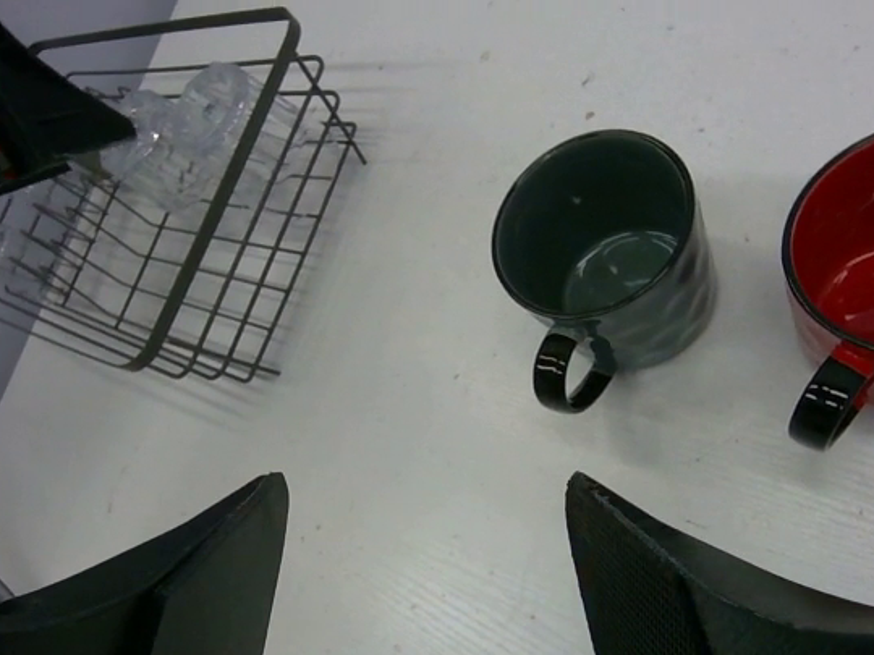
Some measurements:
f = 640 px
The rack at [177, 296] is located 0.278 m from the end effector's fingertips.
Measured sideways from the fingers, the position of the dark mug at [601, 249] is 0.095 m to the right.
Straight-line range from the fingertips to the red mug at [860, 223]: 0.226 m.
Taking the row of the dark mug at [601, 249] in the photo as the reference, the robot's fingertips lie below it.
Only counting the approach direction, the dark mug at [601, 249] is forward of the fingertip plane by 0.201 m.
